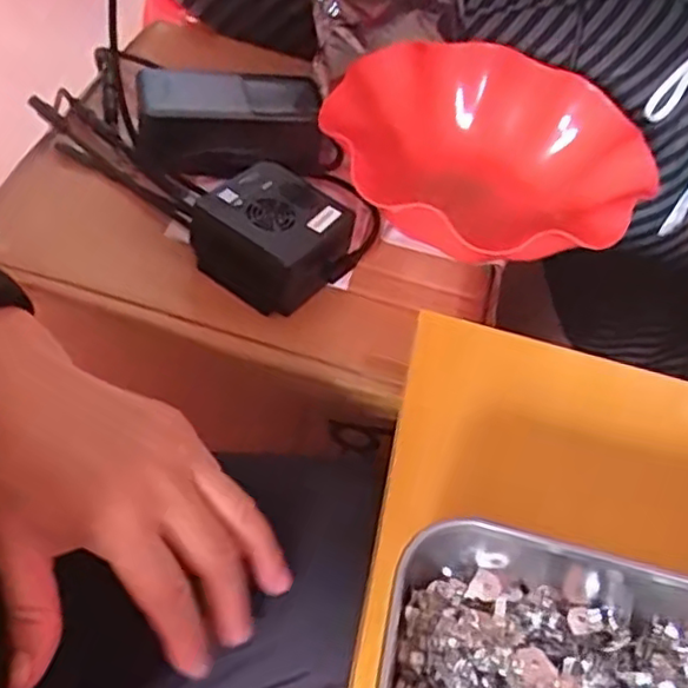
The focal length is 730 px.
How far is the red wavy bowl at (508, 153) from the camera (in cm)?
54.3
